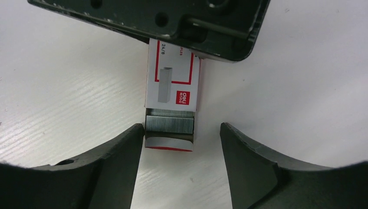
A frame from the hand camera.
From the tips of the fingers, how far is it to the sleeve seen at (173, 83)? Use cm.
3.5 cm.
